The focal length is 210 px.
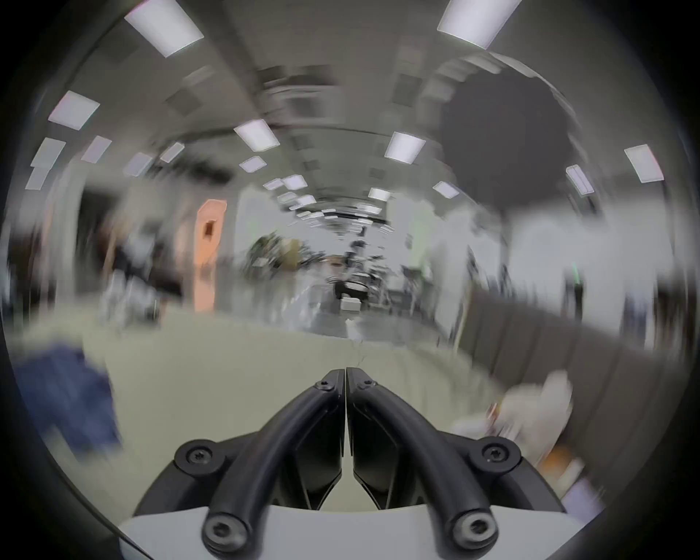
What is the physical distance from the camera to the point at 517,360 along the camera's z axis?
0.573 metres

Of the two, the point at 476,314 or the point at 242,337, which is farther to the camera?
the point at 476,314

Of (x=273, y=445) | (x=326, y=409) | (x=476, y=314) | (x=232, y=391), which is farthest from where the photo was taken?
(x=476, y=314)

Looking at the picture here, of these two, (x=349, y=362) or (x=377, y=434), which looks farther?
(x=349, y=362)

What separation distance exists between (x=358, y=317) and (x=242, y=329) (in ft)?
8.605

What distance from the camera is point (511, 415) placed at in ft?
1.262

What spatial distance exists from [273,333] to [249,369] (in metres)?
0.295

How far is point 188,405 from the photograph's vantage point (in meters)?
0.302

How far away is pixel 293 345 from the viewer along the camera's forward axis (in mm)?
761

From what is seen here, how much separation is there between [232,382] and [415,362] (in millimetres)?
711

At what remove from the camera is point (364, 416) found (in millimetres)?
74

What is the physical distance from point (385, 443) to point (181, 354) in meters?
0.662

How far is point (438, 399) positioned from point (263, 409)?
1.750ft

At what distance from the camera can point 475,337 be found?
2.888ft

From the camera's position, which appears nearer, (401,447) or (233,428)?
(401,447)

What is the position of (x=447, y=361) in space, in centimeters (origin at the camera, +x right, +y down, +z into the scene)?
(46.5, 39.0, 87.9)

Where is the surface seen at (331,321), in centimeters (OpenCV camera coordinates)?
(-24.7, 54.7, 274.1)

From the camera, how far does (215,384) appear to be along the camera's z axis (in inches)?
16.09

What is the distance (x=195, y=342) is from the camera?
1.780 ft

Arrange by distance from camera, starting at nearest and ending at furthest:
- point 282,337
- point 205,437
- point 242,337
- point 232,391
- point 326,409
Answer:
1. point 326,409
2. point 205,437
3. point 232,391
4. point 242,337
5. point 282,337

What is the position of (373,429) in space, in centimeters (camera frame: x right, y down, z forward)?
(0.9, 5.9, 6.9)

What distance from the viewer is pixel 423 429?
5.4cm

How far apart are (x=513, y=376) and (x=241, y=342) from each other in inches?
39.74
